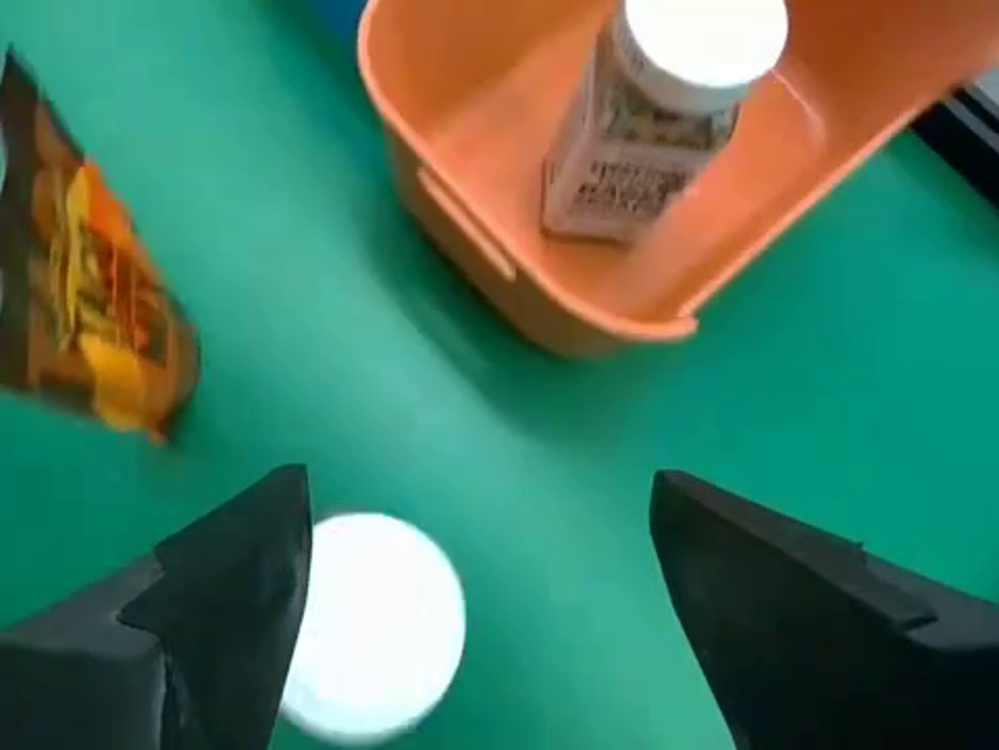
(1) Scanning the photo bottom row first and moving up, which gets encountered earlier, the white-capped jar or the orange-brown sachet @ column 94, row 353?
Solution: The orange-brown sachet
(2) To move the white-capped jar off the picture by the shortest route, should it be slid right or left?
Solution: Right
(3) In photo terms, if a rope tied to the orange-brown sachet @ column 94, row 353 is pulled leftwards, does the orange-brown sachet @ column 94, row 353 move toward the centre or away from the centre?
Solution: Away from the centre
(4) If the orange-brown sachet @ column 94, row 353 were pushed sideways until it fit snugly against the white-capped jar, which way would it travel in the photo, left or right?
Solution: Right
